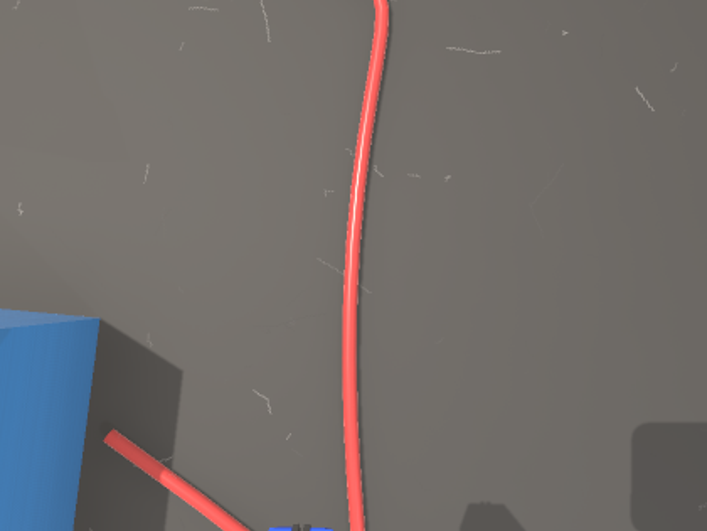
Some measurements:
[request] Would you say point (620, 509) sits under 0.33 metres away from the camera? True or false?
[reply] true
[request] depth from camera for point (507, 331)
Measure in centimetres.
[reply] The depth is 24.2 centimetres.
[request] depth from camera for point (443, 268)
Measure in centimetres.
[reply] Point (443, 268) sits about 24.4 centimetres away.
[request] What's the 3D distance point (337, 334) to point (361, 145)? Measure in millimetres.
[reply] The distance is about 70 millimetres.
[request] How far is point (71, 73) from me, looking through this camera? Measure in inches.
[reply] It's about 9.8 inches away.
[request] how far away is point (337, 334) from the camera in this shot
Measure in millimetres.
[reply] 244 millimetres.
